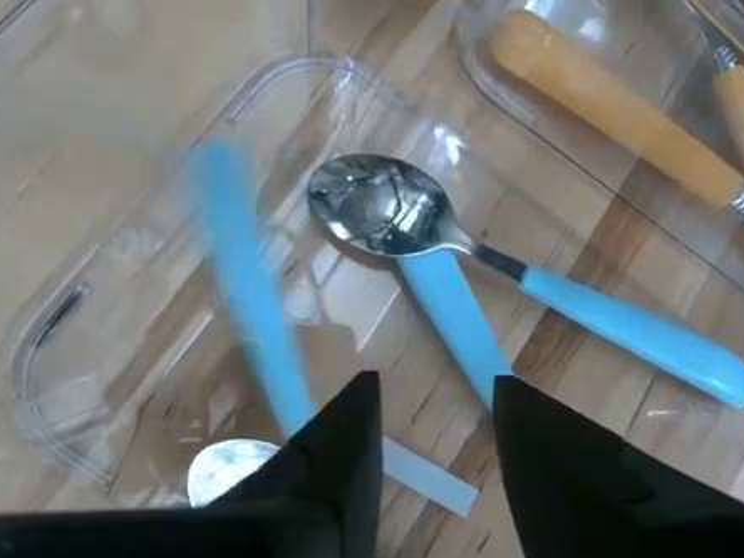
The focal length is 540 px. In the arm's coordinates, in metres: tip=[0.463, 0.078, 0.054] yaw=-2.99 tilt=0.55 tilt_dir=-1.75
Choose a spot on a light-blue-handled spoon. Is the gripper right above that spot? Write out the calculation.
Light-blue-handled spoon: pixel (625, 327)
Spot straight below the gripper: (401, 390)
Error right in the picture ~ 0.066 m
Error up in the picture ~ 0.019 m
Picture right, in the arm's axes = (cos(yaw), sin(yaw)) = (cos(-2.99), sin(-2.99)) = (-0.989, -0.151)
Picture up, in the arm's axes = (-sin(yaw), cos(yaw)) = (0.151, -0.989)
Move = error right * picture right + error up * picture up = 0.066 * (-0.989, -0.151) + 0.019 * (0.151, -0.989) = (-0.062, -0.029) m
Target = tip + move = (0.463, 0.078) + (-0.062, -0.029) = (0.401, 0.049) m
Length of the move = sqrt((-0.062)**2 + (-0.029)**2) = 0.068 m
Lined up (within 0.02 m)? 0.068 >= 0.02, so no
